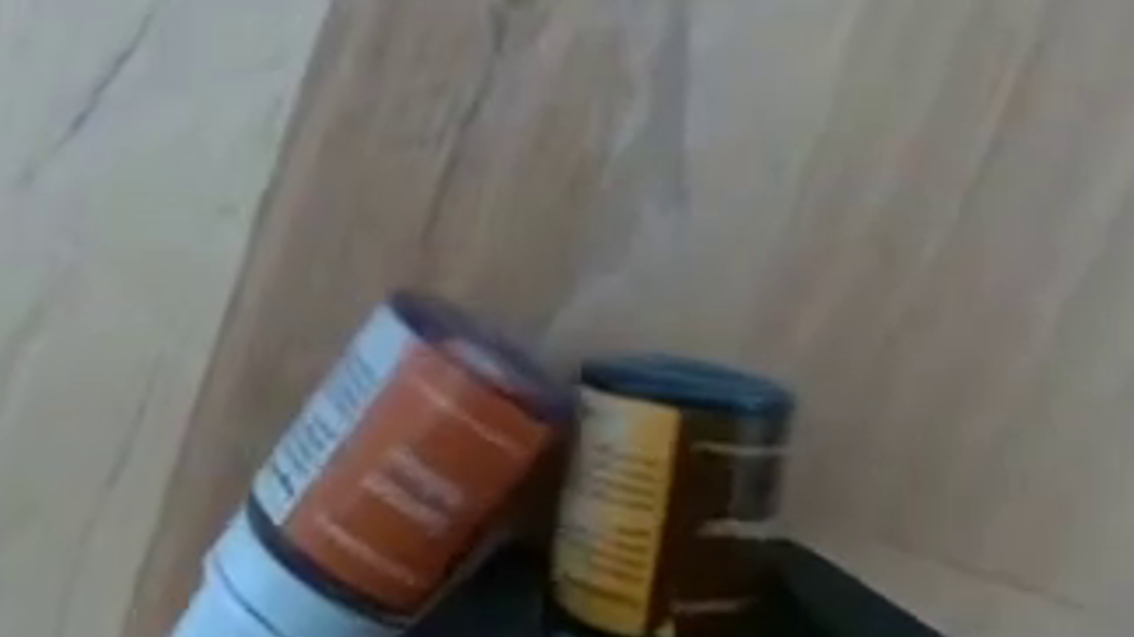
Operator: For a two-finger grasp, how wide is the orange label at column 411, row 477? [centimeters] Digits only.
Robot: 1.3
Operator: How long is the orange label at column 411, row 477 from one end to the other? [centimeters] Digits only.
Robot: 2.0
